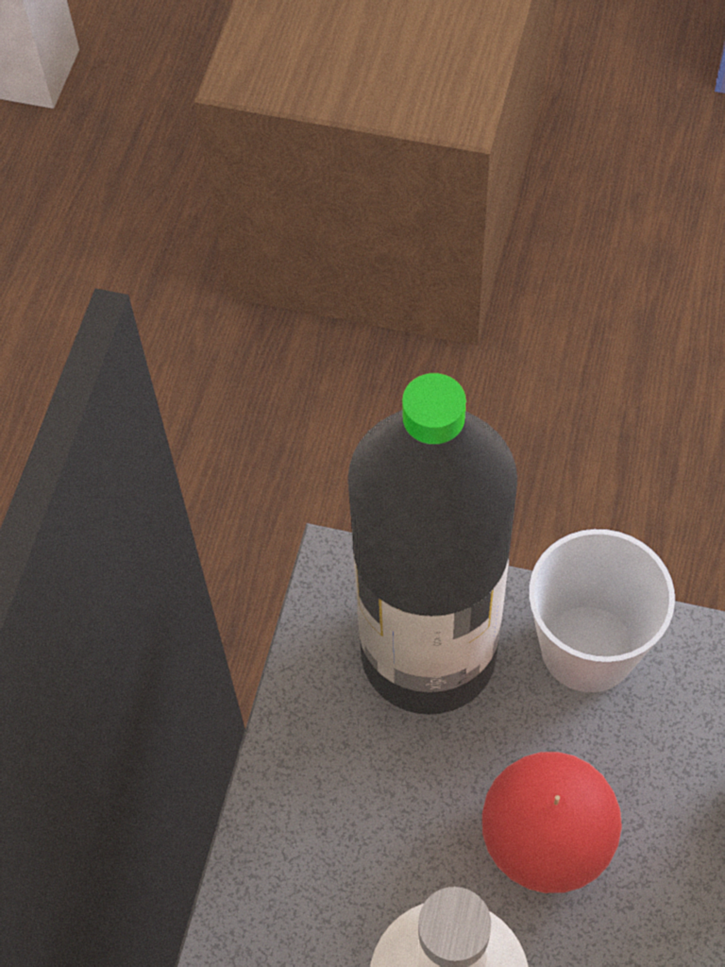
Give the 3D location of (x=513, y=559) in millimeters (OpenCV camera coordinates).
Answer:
(184, 93, 1982)

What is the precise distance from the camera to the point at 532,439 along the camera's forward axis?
6.762ft

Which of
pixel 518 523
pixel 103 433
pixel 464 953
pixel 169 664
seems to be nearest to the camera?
pixel 464 953

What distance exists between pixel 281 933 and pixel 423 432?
1.171 ft

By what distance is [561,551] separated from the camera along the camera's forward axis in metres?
0.993

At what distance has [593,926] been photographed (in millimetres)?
961

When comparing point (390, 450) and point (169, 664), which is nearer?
point (390, 450)

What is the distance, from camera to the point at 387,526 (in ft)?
2.691

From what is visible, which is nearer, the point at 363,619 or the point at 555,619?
the point at 363,619

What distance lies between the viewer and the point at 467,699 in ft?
3.353

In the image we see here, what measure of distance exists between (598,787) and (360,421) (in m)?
1.183

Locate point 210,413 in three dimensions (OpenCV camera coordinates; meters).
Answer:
(-0.196, -0.091, 2.093)

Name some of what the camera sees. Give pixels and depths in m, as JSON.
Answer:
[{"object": "cup", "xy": [598, 607], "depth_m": 1.052}]

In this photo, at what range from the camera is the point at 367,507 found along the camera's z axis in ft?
2.708

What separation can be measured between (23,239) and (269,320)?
1.215 ft

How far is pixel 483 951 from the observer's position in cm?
67.1

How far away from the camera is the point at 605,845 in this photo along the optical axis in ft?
3.034

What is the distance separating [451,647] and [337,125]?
1.009m
